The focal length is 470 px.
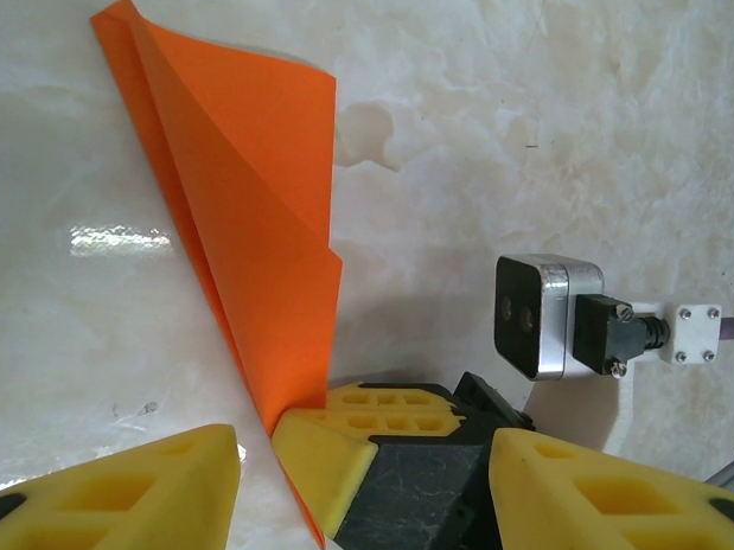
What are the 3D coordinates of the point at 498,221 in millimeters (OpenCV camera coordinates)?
(70, -29, 249)

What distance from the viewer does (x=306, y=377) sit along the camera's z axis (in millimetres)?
160

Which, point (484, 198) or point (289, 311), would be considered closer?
point (289, 311)

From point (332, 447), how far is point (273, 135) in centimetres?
10.8

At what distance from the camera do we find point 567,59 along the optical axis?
0.274 meters

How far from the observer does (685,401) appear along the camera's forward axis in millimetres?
443

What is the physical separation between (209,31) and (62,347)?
109 millimetres

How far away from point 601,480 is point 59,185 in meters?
0.148

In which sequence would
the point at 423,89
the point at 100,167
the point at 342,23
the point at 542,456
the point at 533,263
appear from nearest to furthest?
1. the point at 542,456
2. the point at 100,167
3. the point at 533,263
4. the point at 342,23
5. the point at 423,89

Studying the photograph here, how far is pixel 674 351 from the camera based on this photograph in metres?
0.153

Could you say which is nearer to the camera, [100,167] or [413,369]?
[100,167]

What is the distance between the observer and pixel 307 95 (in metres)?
0.173

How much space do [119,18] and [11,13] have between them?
26 millimetres

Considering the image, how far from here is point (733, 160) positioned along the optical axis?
0.458 metres

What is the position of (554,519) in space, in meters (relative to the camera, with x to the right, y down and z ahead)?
(0.026, 0.034, 0.064)

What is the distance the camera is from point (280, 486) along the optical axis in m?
0.183

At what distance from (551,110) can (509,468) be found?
24.1 cm

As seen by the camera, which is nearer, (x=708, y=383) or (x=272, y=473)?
(x=272, y=473)

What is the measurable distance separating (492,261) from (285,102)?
0.451ft

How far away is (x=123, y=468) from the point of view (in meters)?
0.071

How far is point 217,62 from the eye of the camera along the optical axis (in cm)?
15.2

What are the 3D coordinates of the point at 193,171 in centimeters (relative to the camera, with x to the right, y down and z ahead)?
(-5.2, -3.1, 13.9)

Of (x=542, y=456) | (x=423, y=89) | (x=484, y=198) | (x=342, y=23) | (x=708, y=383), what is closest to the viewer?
(x=542, y=456)
